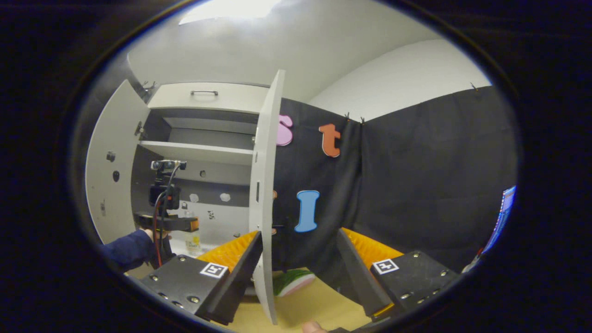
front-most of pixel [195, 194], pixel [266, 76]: pixel [195, 194]
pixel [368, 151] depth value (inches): 40
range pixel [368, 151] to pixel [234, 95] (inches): 38
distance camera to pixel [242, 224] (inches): 26
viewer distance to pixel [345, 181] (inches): 39
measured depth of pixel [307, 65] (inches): 52
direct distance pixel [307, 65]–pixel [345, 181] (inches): 60
